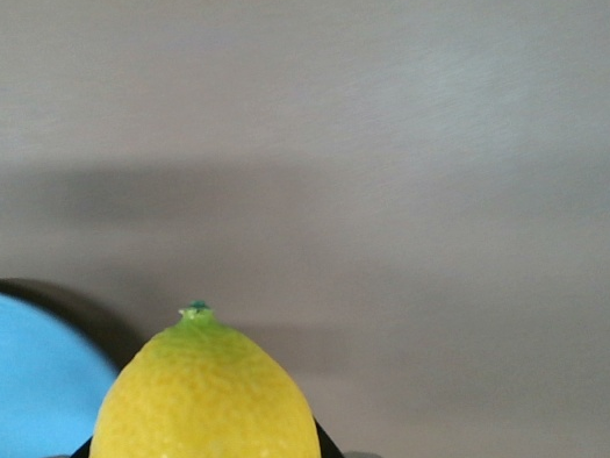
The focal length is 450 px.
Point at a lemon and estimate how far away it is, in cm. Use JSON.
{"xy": [205, 429], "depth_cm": 9.6}
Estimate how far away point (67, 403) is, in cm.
25.2
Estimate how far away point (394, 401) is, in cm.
24.5
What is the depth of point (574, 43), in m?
0.198
